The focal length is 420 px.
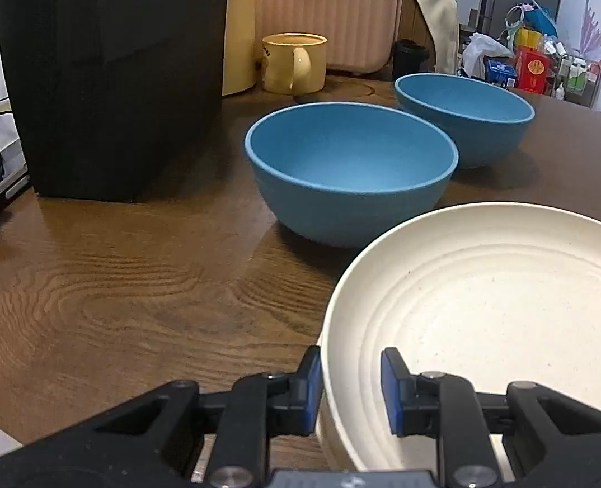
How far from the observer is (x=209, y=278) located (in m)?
0.287

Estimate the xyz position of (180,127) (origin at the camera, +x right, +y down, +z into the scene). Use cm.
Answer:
(-13.6, -12.9, 44.1)

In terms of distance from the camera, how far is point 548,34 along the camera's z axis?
2016 millimetres

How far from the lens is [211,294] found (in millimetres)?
274

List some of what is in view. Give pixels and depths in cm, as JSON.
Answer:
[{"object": "cream plate", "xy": [535, 328], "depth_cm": 18.5}, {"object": "tabletop", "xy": [105, 284], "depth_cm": 28.2}, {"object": "black paper bag", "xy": [111, 38], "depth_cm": 28.2}]

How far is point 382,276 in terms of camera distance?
0.193 meters

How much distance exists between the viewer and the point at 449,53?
2.738 feet

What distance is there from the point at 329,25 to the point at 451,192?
40.6cm

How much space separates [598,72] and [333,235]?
2.293m

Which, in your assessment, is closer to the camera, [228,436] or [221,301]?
[228,436]

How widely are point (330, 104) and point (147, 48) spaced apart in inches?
7.00

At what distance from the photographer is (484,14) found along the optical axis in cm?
267.7

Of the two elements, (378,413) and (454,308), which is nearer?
(378,413)

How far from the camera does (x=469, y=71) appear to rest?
7.093 ft

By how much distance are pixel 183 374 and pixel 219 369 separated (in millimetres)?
21

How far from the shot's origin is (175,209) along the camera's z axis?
35.4 cm

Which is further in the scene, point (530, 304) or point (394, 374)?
point (530, 304)

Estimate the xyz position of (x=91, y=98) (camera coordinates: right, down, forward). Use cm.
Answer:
(-17.8, -12.0, 30.3)
